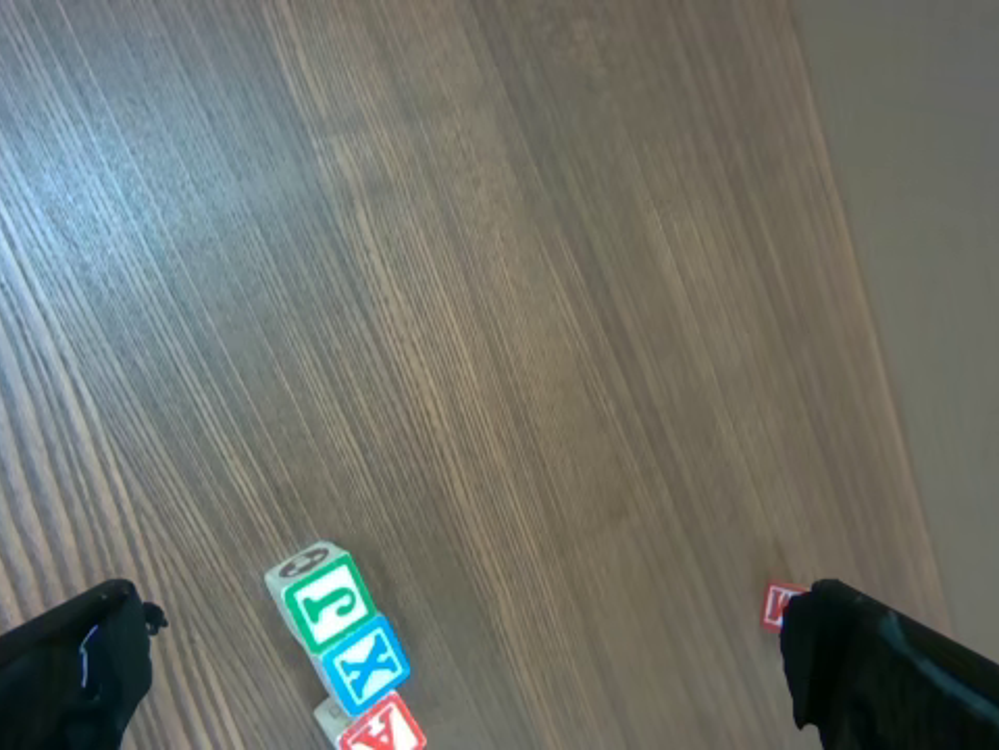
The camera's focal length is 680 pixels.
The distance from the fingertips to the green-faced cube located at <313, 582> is 7 in.
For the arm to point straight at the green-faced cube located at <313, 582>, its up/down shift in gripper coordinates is 4 in down.
